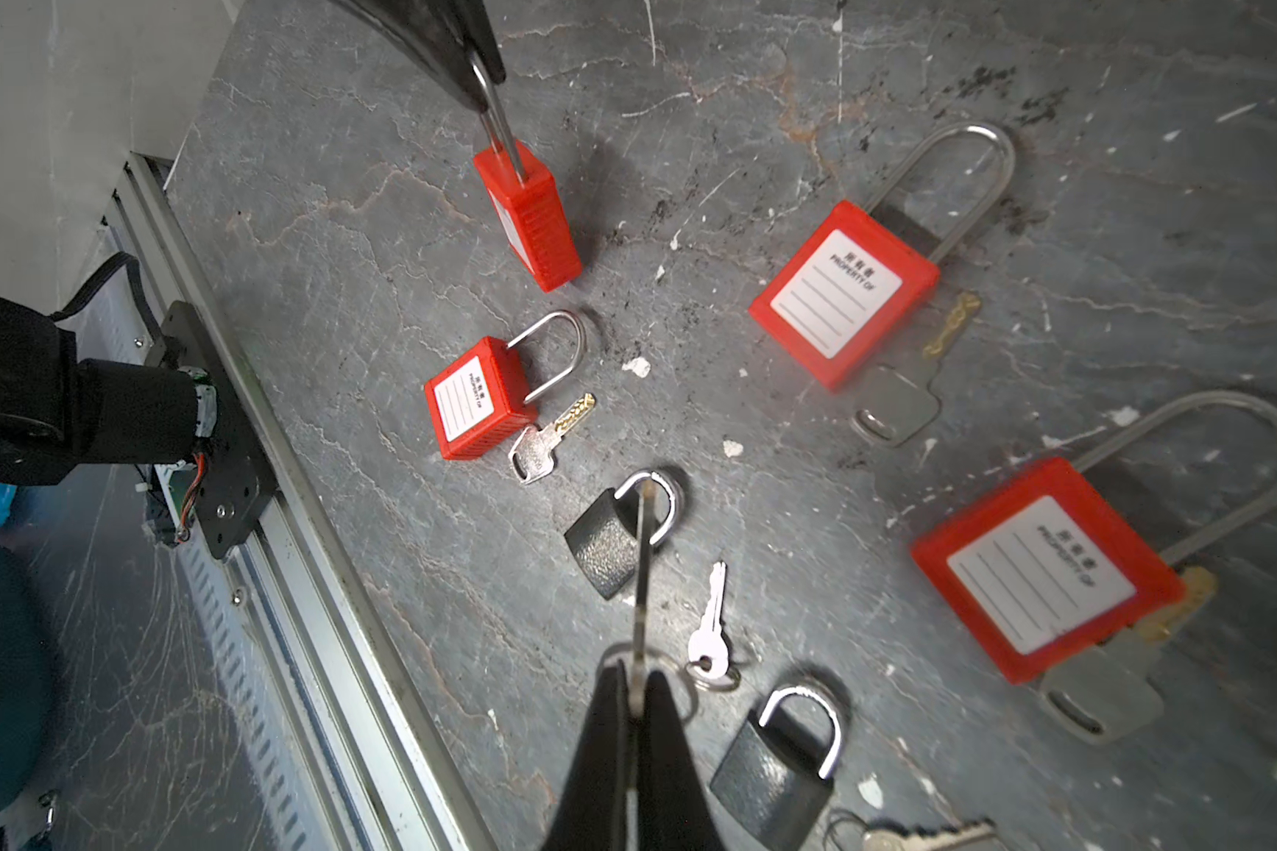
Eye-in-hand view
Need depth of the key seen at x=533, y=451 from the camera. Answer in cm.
It's about 23.1cm away.
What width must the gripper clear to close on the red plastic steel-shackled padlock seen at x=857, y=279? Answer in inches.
About 1.2in across.
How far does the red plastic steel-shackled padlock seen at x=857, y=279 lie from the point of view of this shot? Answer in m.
It's 0.156m away.
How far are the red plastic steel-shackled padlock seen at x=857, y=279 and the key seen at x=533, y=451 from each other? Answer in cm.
Best guess: 15.0cm.
